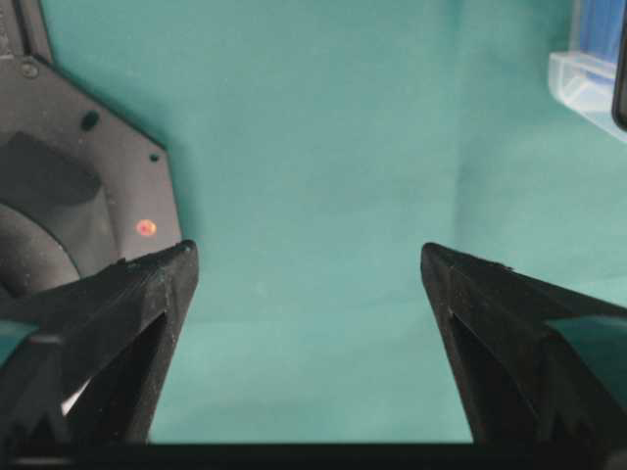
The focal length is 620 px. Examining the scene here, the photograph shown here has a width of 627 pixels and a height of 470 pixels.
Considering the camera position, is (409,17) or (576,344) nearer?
(576,344)

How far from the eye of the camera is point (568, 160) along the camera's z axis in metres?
0.41

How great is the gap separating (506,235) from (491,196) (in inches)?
1.32

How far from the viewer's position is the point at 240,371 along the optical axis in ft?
1.50

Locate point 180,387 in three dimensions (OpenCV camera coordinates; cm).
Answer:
(-9.0, 11.5, 45.7)

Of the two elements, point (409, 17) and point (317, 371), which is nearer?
point (409, 17)

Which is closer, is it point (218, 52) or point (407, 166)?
point (218, 52)

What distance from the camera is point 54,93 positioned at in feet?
1.11

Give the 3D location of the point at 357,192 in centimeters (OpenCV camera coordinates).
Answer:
(3.5, -2.4, 40.0)

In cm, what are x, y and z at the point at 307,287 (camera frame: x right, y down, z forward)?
(0.3, 3.9, 42.9)

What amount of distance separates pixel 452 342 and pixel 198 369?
1.107ft

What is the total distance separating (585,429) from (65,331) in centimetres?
7.9

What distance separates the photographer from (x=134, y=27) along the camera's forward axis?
1.116 ft

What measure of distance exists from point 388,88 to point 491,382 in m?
0.27

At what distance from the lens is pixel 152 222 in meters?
0.39

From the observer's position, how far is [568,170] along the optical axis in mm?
409

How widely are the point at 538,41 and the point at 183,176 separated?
0.745ft

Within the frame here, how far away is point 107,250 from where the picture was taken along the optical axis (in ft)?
1.28

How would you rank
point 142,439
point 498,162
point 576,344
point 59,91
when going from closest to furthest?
point 576,344
point 142,439
point 59,91
point 498,162

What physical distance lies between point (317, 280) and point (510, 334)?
32.3 cm

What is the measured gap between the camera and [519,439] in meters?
0.12

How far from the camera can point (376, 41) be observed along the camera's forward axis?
35.8 centimetres

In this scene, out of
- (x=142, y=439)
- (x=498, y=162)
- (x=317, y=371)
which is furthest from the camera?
(x=317, y=371)
